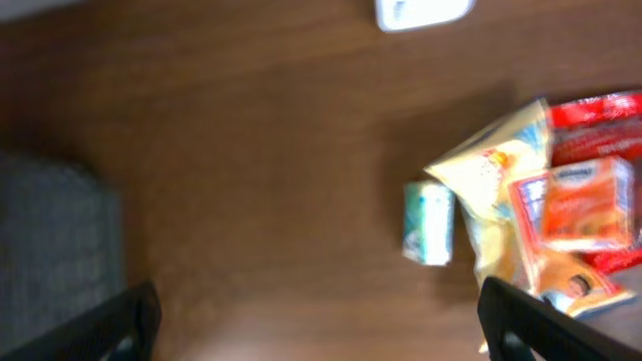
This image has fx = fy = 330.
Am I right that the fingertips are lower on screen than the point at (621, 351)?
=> No.
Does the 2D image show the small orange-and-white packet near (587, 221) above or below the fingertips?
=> In the 2D image, the small orange-and-white packet near (587, 221) is above the fingertips.
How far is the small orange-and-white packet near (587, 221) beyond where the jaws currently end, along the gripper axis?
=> Roughly 5.6 in.
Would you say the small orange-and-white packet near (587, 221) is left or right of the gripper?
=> Right, no doubt.
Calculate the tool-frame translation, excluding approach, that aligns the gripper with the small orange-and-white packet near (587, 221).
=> The gripper should go 8.2 in right and 2.6 in down.
